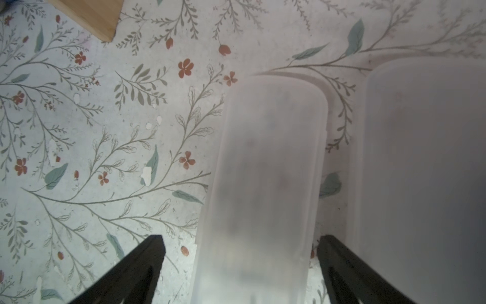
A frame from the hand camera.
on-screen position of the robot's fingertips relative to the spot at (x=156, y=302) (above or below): above
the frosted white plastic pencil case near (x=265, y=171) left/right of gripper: right
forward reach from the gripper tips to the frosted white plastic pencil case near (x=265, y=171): 2.0 in
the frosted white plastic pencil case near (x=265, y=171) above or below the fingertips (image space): above
